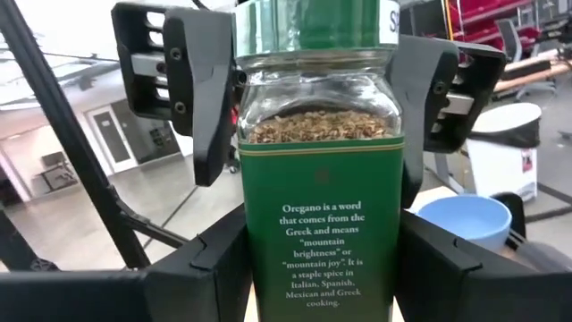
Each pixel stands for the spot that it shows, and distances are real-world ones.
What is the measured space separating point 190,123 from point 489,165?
2.151m

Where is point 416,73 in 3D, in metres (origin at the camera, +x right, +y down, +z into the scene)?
(0.053, -0.036, 0.117)

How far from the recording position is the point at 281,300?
8.2cm

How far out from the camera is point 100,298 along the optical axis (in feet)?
0.116

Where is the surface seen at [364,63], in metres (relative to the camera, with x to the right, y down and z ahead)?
(0.019, -0.025, 0.072)

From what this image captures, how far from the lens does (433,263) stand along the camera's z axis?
0.068 metres

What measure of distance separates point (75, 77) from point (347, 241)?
17.014 ft

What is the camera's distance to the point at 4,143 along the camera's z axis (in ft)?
13.410

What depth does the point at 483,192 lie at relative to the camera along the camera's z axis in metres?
1.962

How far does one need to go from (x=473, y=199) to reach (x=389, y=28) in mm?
590

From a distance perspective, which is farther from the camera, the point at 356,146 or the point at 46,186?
the point at 46,186

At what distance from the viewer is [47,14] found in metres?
3.391

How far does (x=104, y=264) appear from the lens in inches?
109.93

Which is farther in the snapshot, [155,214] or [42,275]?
[155,214]

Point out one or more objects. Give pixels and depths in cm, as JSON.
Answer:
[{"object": "jar", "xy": [323, 197], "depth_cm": 7.4}]

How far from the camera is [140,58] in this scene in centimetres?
14.0

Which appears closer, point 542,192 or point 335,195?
point 335,195

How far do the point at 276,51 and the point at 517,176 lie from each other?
7.475 feet
